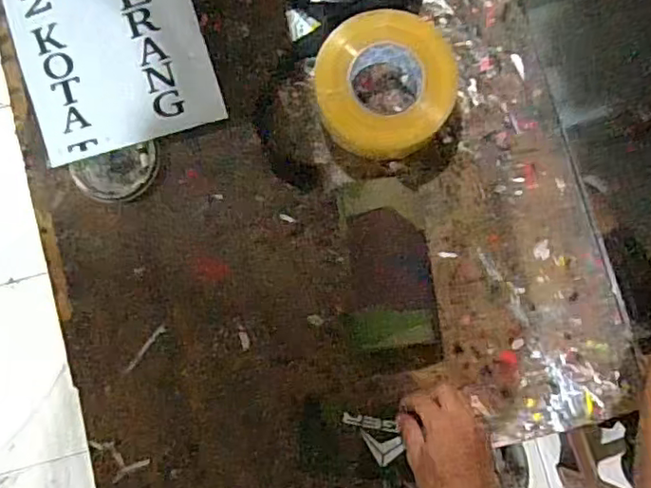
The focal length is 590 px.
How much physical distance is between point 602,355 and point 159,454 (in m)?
0.492

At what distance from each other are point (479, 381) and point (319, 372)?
0.174 m

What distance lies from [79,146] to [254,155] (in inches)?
7.71

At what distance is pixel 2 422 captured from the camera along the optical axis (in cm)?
127.1

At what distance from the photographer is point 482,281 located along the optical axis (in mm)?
651

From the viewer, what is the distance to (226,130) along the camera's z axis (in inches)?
26.19

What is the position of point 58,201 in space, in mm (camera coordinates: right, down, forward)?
(-300, -47, 661)

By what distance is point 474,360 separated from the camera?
25.20 inches

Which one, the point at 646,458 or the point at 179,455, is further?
the point at 179,455

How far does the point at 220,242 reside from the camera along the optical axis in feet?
2.165

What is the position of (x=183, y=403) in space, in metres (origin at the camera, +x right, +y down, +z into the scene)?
(-0.156, 0.175, 0.644)

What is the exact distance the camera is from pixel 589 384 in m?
0.637

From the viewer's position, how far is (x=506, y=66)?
684mm

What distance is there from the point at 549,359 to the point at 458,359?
0.099 metres

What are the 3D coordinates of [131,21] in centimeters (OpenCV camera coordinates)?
(-21.1, -24.2, 63.8)

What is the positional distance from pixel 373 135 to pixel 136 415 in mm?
399

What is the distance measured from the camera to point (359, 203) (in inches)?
25.19

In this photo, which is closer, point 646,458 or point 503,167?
point 646,458

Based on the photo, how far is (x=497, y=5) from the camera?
691 mm

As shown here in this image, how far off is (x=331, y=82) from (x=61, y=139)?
0.310 m
